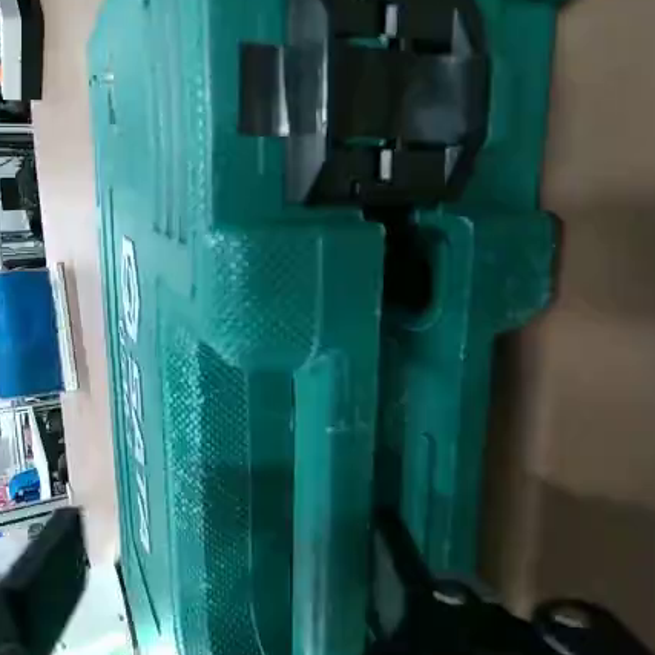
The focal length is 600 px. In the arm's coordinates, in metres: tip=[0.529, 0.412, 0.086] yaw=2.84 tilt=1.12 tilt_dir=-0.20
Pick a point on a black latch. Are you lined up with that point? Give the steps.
Black latch: pixel (384, 88)
Spot straight below the gripper: (484, 451)
Gap right in the image: about 0.023 m (measured in the arm's xy plane; from this camera angle, the point appears left of the landing spot)
Gap up in the image: about 0.106 m
Image right, in the arm's axes = (cos(yaw), sin(yaw)) = (cos(2.84), sin(2.84)) = (-0.955, 0.297)
Image up, in the arm's axes = (-sin(yaw), cos(yaw)) = (-0.297, -0.955)
Move = gap right * image right + gap up * image up = 0.023 * (-0.955, 0.297) + 0.106 * (-0.297, -0.955) = (-0.053, -0.094) m
Target = tip + move = (0.529, 0.412) + (-0.053, -0.094) = (0.476, 0.318) m
Distance to move = sqrt((-0.053)^2 + (-0.094)^2) = 0.108 m
Lined up (within 0.02 m)? 0.108 >= 0.02, so no
